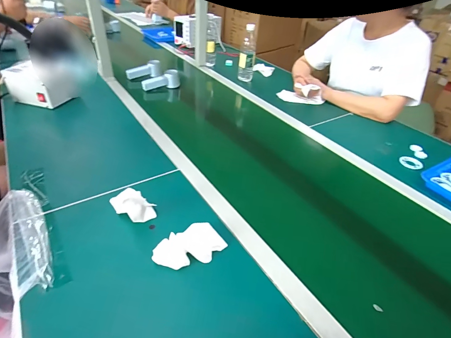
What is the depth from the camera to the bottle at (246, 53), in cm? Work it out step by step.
Edges: (251, 23), (244, 82)
Physical size across the line of sight: about 25.8 cm
Size in pixels = sqrt((251 - 244)^2 + (82 - 23)^2) = 59 px
Focal length: about 270 px
Depth = focal length * physical size / size in pixels = 270 * 25.8 / 59 = 118.1 cm
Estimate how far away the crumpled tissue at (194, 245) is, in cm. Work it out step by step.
Edges: (154, 262), (219, 235)
Physical size across the line of sight: about 12.8 cm
Size in pixels = sqrt((219 - 154)^2 + (262 - 235)^2) = 70 px
Depth = focal length * physical size / size in pixels = 270 * 12.8 / 70 = 49.4 cm
